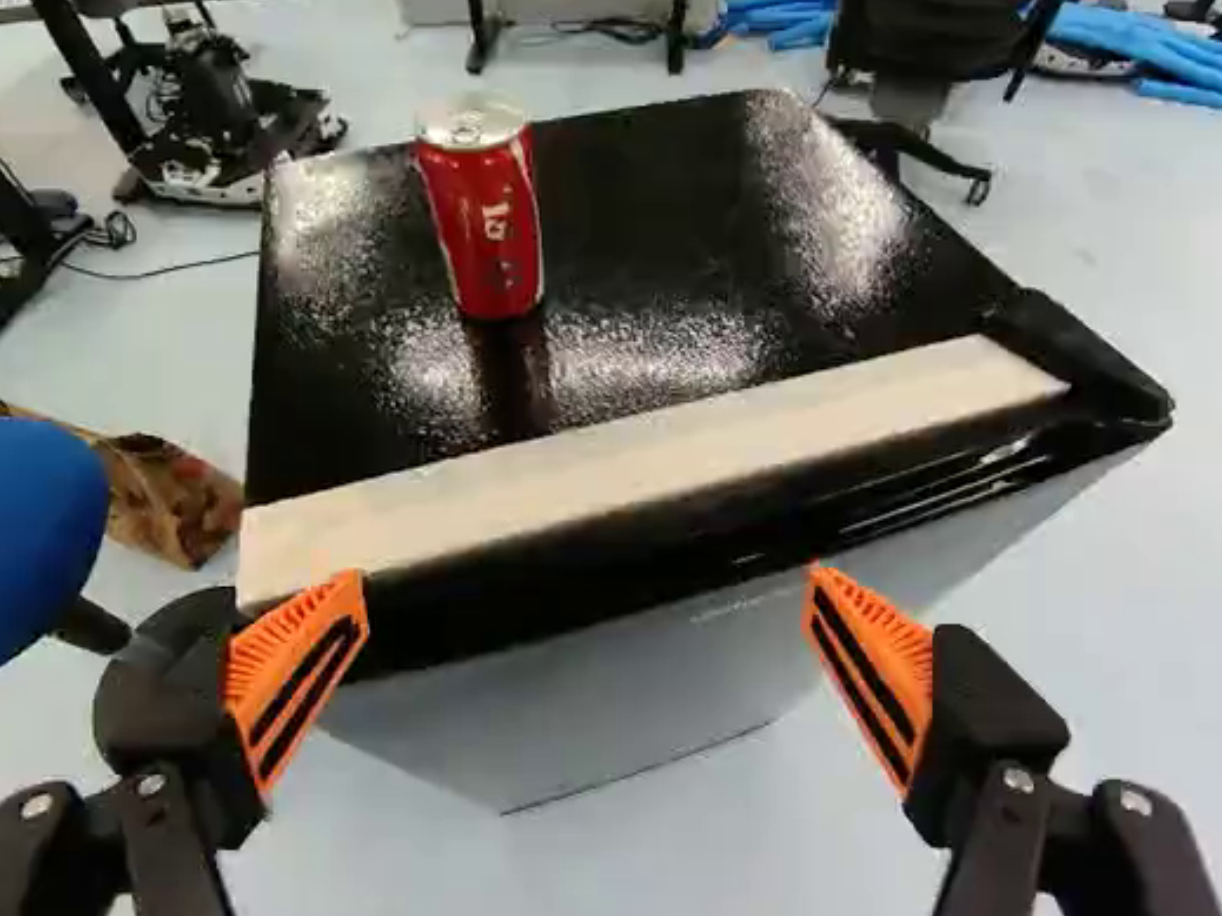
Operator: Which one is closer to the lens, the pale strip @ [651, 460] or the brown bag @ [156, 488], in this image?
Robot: The pale strip.
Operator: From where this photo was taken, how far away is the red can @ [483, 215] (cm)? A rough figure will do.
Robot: About 29 cm.
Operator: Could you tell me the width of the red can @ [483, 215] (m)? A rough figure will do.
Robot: About 0.06 m.
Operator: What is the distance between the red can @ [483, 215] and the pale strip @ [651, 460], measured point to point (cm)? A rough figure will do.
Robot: About 15 cm.
